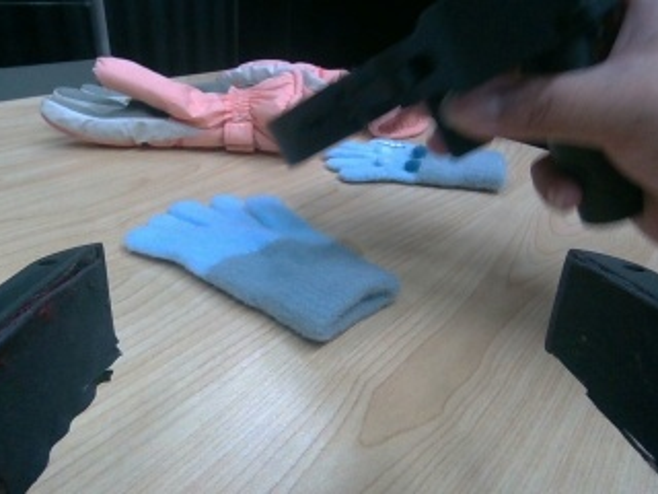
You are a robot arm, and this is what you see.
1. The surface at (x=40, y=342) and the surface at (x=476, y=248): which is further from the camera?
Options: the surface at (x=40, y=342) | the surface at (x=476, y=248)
the surface at (x=476, y=248)
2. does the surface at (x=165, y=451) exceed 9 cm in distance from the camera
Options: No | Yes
Yes
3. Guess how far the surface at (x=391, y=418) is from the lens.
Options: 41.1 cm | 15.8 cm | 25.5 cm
15.8 cm
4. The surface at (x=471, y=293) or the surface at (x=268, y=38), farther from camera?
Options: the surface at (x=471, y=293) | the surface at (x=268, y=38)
the surface at (x=268, y=38)
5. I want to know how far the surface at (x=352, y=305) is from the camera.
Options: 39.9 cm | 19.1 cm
19.1 cm
